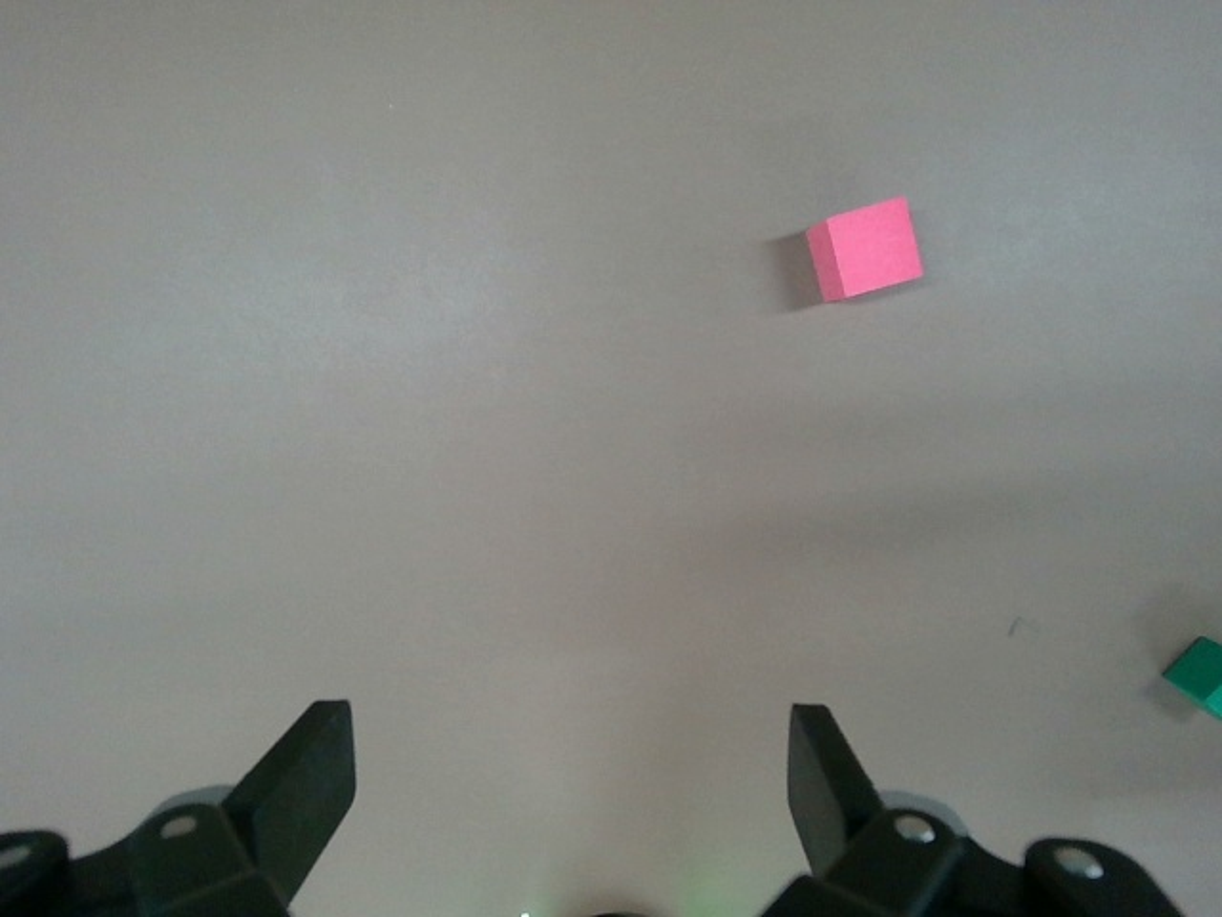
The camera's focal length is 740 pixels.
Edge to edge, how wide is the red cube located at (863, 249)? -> 7.3 centimeters
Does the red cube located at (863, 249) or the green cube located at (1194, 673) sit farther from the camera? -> the green cube
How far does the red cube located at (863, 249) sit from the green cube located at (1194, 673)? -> 46.8 centimeters
